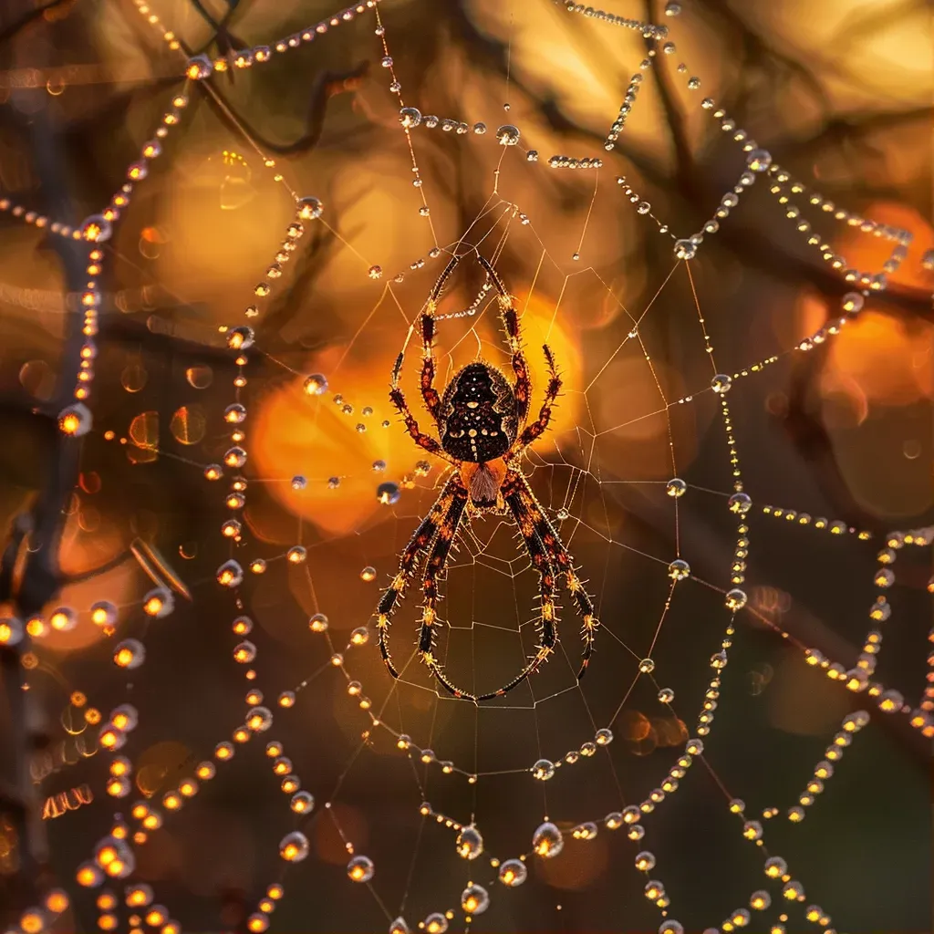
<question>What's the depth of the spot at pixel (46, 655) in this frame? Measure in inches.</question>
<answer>around 4.0 in</answer>
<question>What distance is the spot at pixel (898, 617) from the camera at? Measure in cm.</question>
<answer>around 11.0 cm</answer>
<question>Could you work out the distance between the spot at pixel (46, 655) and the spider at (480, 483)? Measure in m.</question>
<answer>around 0.054 m</answer>
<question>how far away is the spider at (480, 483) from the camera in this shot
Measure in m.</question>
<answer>around 0.092 m</answer>
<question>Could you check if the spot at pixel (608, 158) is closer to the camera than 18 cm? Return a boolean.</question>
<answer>true</answer>
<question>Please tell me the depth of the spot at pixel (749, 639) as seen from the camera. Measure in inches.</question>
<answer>around 4.4 in</answer>
